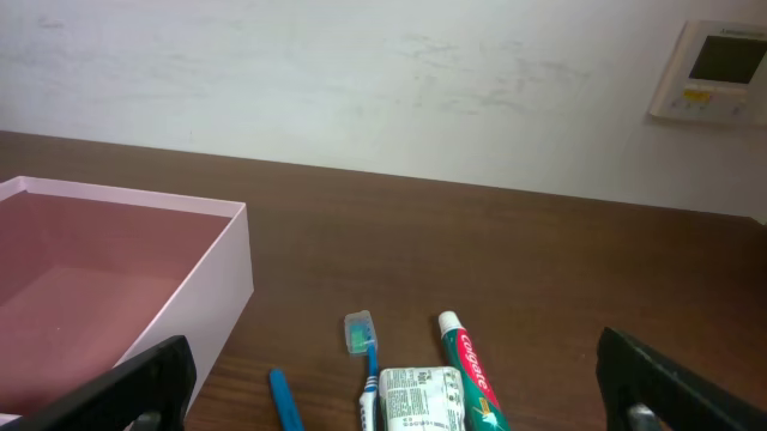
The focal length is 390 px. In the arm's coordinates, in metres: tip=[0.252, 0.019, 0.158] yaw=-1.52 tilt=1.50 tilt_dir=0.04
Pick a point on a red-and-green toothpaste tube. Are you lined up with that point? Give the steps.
Red-and-green toothpaste tube: pixel (475, 388)
Going straight down, the gripper lands: below the image
Gap right in the image ≈ 0.080 m
Gap up in the image ≈ 0.109 m
Image right, in the arm's axes = (cos(yaw), sin(yaw)) = (cos(-1.52), sin(-1.52)) = (0.051, -0.999)
Image up, in the arm's axes = (-sin(yaw), cos(yaw)) = (0.999, 0.051)
Move = gap right × image right + gap up × image up = 0.080 × (0.051, -0.999) + 0.109 × (0.999, 0.051) = (0.113, -0.074) m
Goal = tip + move = (0.252, 0.019) + (0.113, -0.074) = (0.365, -0.055) m
Distance to move = √(0.113² + (-0.074)²) = 0.135 m
Lined up (within 0.02 m)? 0.135 ≥ 0.02, so no
